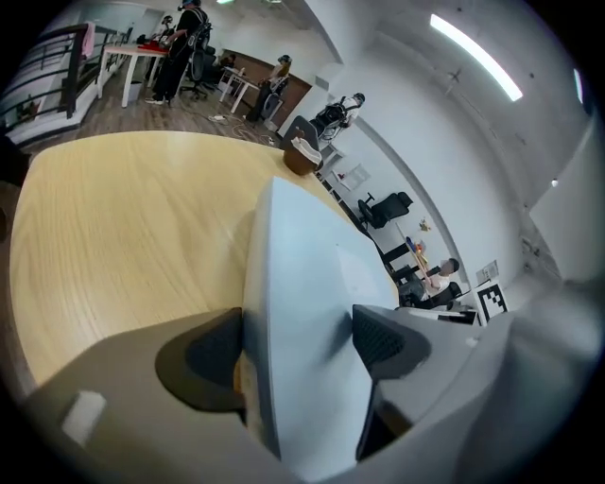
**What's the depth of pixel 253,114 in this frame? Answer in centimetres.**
258.7 cm

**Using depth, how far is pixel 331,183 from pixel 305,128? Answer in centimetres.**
218.6 cm

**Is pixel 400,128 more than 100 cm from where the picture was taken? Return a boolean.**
True

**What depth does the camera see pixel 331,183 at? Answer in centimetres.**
316.3 cm

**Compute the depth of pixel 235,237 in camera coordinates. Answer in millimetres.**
158 mm

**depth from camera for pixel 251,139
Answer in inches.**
86.0 in

